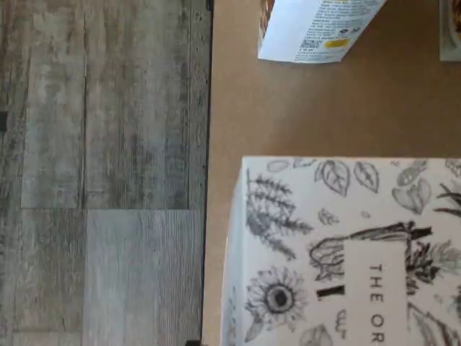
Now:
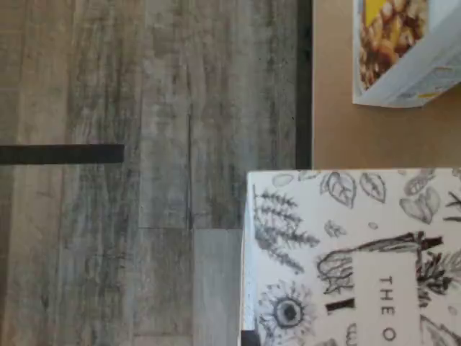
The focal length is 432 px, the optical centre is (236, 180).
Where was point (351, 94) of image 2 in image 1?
[256, 47]
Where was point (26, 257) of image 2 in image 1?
out of view
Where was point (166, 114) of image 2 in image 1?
[58, 77]
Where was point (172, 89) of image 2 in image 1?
[66, 48]
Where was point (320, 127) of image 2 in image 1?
[218, 86]
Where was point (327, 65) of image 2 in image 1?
[229, 12]
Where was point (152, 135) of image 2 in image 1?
[40, 101]
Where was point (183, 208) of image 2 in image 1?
[75, 185]
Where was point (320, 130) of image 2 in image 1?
[219, 89]
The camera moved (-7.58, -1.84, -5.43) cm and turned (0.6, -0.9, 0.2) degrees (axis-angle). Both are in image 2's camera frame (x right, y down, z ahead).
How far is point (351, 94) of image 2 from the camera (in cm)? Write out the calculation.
Same point in image 1: (256, 47)
Lens distortion: small
Corrected for the turn = (256, 47) rotated by (-0.6, 0.9, -0.2) degrees = (262, 52)
Disparity in x = 262 - 351 = -89 px
Pixels from centre = 262 - 236 = 26 px
Depth = (focal length * move right - pixels from centre * move ahead) / disparity = (432 * (-7.58) - 26 * (-5.43)) / (-89) = (-3274.56 - (-141.18)) / (-89) = -3133.38 / (-89) = 35.2 cm
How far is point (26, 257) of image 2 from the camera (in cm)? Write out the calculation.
Same point in image 1: out of view, so can't triangulate
Estimated depth ≈ 40.5 cm
